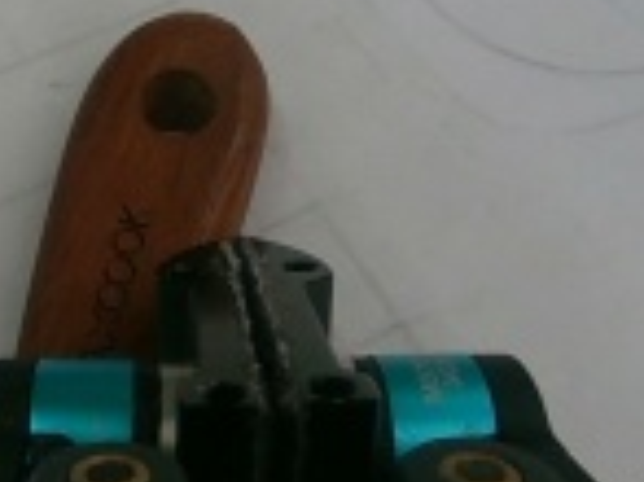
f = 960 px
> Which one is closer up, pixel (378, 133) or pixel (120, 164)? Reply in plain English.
When pixel (378, 133) and pixel (120, 164) are compared by distance to the camera, the closer is pixel (120, 164).
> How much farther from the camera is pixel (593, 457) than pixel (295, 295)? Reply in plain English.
The camera's distance to pixel (593, 457) is greater than its distance to pixel (295, 295) by 3.0 cm.
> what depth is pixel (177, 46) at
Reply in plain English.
The z-distance from the camera to pixel (177, 46) is 10.4 cm.
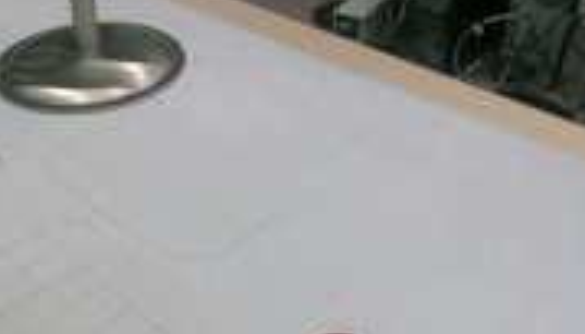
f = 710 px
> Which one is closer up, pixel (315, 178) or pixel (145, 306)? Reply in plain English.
When pixel (315, 178) and pixel (145, 306) are compared by distance to the camera, the closer is pixel (145, 306).
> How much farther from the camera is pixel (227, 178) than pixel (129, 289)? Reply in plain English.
The camera's distance to pixel (227, 178) is greater than its distance to pixel (129, 289) by 7.7 cm.
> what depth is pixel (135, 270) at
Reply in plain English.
The z-distance from the camera to pixel (135, 270) is 35.7 cm.
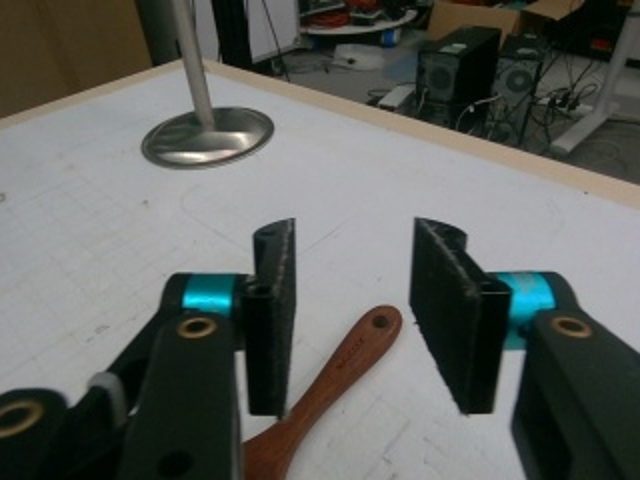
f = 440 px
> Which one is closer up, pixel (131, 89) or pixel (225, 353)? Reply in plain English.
When pixel (131, 89) and pixel (225, 353) are compared by distance to the camera, the closer is pixel (225, 353).
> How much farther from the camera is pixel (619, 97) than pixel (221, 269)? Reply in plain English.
The camera's distance to pixel (619, 97) is greater than its distance to pixel (221, 269) by 170.3 cm.
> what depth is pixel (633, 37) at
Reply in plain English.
The z-distance from the camera to pixel (633, 37) is 153.8 cm.
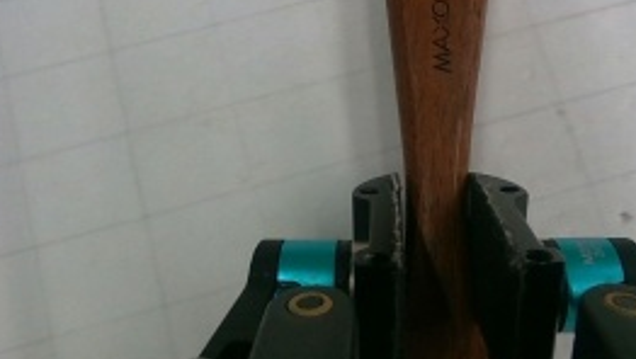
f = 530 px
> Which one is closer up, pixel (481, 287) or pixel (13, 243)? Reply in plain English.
When pixel (481, 287) and pixel (13, 243) are compared by distance to the camera, the closer is pixel (481, 287).
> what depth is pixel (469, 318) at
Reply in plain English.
The z-distance from the camera to pixel (469, 318) is 8.7 cm.
